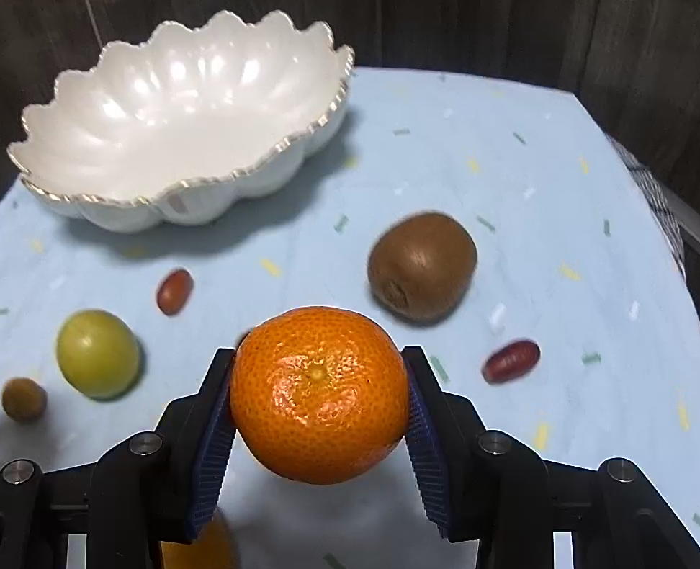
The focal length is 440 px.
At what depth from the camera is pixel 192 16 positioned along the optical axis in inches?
19.20

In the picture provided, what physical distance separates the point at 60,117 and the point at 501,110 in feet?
1.333

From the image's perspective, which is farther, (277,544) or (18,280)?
(18,280)

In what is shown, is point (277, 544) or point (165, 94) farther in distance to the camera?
point (165, 94)

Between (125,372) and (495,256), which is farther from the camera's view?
(495,256)

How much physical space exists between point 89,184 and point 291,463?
31.4 cm

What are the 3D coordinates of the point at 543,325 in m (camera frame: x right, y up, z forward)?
(0.112, -0.025, 0.239)

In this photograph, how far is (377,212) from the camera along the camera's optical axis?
0.978 feet

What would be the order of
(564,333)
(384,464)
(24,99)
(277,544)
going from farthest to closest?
(24,99)
(564,333)
(384,464)
(277,544)

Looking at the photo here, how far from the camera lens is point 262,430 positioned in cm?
9.0

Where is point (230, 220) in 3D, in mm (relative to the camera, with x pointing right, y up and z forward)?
(-82, 44, 297)

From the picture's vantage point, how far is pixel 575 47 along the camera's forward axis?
386mm

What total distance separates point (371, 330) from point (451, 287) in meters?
0.126

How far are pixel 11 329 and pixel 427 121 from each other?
366 millimetres

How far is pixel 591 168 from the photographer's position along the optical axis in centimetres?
31.5

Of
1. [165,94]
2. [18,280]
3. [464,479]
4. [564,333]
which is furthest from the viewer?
[165,94]

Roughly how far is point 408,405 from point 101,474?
6.7cm

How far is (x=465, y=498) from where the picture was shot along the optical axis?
68mm

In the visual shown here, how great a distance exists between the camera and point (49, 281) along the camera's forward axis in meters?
0.262

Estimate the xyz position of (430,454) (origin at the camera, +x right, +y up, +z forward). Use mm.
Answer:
(16, -34, 83)

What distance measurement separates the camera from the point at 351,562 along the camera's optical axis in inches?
6.70

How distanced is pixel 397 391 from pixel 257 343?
3.4cm

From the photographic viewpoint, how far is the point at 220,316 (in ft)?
0.826
